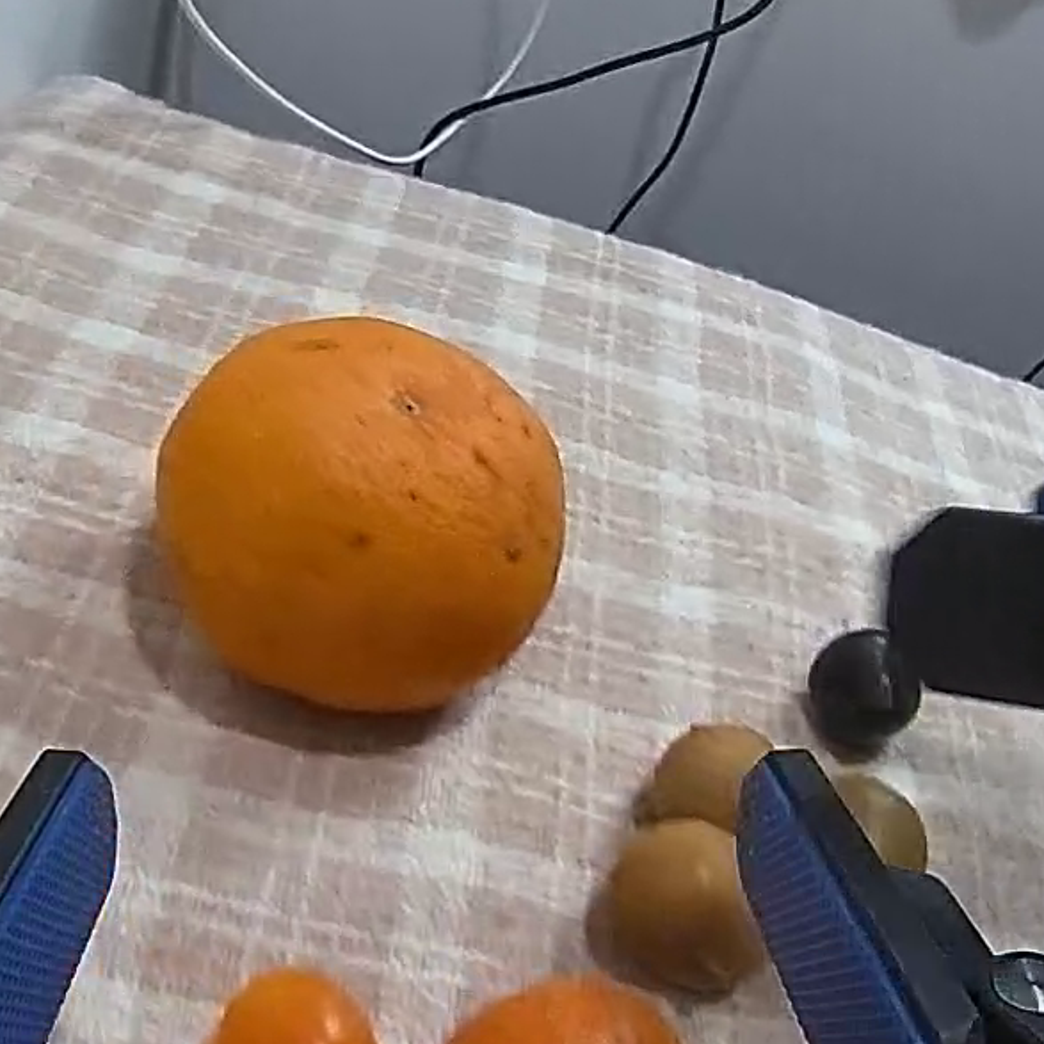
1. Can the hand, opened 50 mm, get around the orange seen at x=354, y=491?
no
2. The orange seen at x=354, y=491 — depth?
about 167 mm
